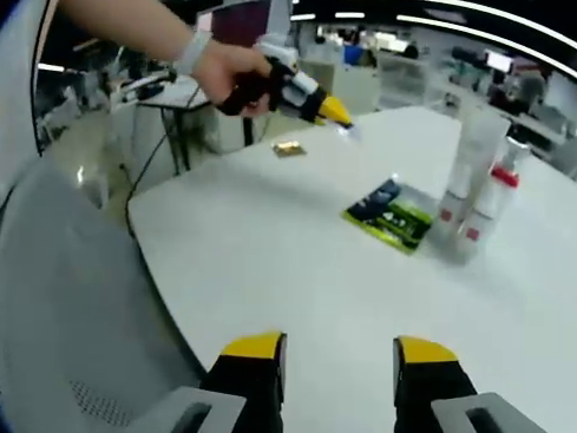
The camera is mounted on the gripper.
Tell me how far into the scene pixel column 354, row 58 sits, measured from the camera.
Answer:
244 centimetres
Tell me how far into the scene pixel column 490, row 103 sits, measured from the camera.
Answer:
160 centimetres
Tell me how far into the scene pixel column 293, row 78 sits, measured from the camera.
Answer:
29 centimetres
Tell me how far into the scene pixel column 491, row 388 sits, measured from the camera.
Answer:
14 centimetres
